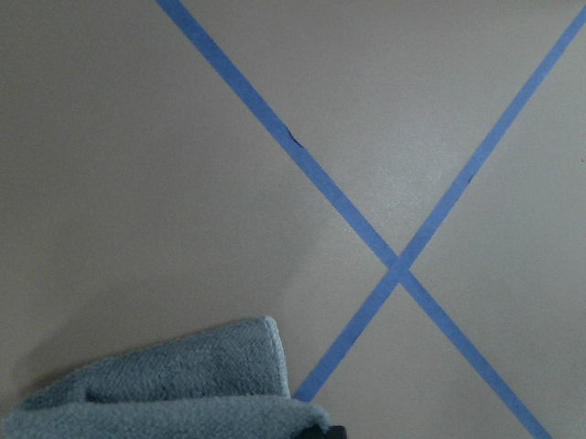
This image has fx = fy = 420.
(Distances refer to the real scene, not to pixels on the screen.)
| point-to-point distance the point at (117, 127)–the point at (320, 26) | 12.8 cm |
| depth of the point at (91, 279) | 18.5 cm |
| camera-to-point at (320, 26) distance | 24.4 cm |
